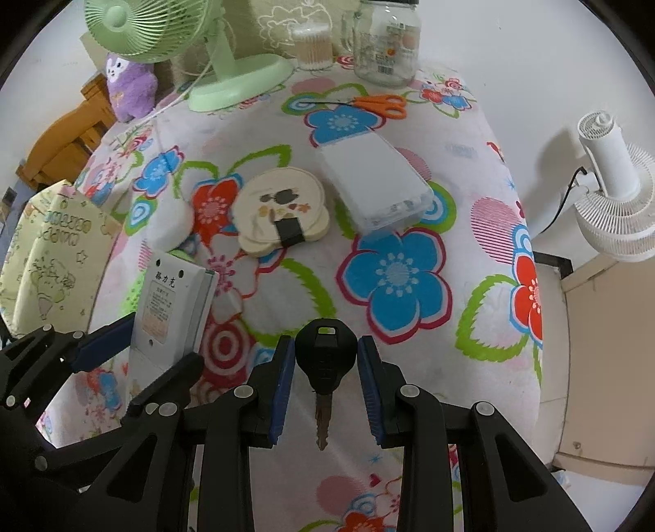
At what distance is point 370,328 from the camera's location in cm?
15.4

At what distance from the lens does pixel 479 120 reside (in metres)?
0.220

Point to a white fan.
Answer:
[614,184]

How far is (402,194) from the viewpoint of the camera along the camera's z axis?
14.7 cm

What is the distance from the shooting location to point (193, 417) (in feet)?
0.218

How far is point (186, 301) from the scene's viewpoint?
11.0 centimetres

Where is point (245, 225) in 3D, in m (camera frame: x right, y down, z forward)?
(-0.060, -0.041, 0.180)

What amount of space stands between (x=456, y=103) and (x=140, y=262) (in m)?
0.403

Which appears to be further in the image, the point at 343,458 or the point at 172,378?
the point at 343,458

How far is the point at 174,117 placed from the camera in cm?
28.2

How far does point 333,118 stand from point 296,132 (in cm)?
4.4

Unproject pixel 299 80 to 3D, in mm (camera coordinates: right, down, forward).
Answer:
(-36, -279, 271)

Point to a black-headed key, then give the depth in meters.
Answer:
[326,356], 0.118 meters

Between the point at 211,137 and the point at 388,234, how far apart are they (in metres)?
0.235

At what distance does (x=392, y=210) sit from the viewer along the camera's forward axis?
14.6 centimetres

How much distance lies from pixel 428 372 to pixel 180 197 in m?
0.257

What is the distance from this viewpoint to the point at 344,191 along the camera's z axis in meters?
0.157

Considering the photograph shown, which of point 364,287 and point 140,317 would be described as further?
point 364,287
